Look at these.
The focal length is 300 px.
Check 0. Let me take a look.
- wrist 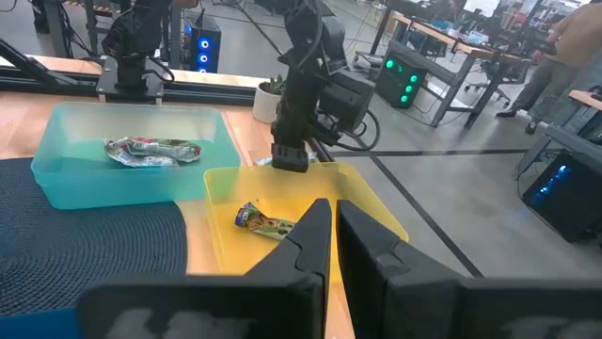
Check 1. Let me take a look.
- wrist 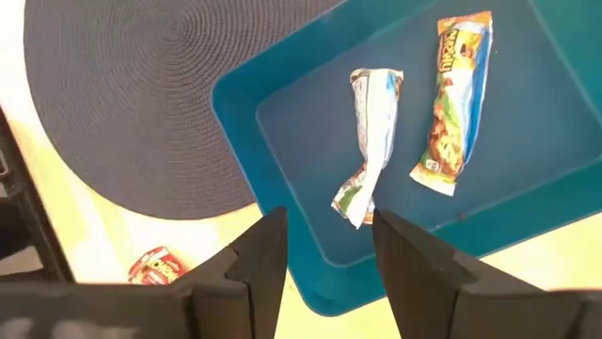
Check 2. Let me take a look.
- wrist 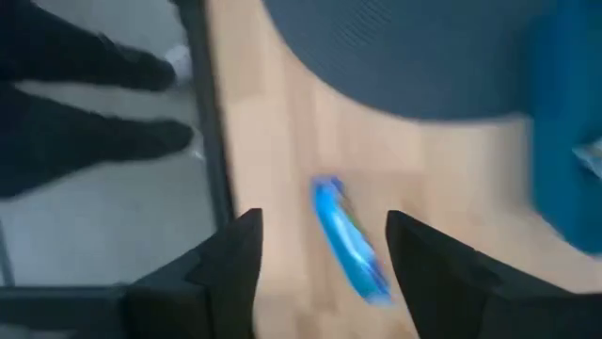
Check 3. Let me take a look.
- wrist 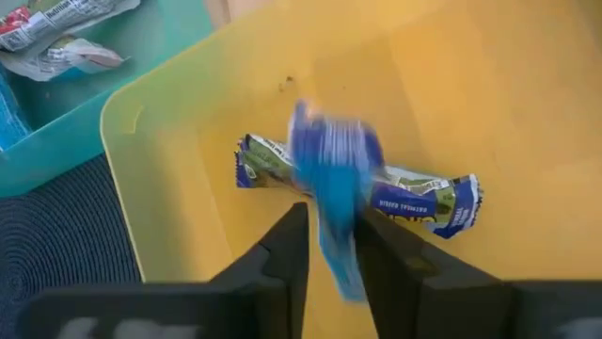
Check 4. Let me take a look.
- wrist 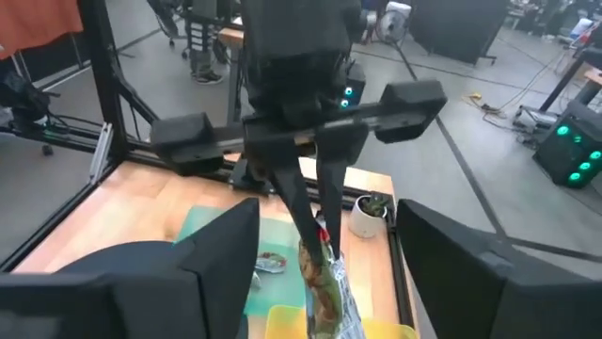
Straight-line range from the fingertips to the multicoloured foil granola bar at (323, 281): eight centimetres.
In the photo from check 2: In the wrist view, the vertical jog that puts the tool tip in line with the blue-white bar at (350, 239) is ten centimetres down.
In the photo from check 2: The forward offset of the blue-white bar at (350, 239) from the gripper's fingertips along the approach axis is fourteen centimetres.
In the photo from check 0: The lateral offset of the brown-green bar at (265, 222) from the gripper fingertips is six centimetres to the left.
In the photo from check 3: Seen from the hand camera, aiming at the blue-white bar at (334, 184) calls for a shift up.
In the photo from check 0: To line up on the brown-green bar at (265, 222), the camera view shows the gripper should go down.
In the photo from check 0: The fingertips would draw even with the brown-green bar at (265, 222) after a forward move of twenty-nine centimetres.
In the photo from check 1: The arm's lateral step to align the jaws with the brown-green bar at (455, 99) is ten centimetres to the right.
